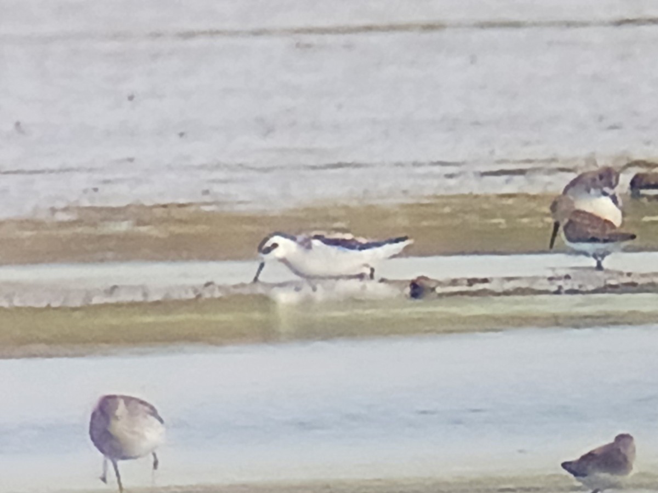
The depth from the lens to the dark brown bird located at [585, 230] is 150.5 cm.
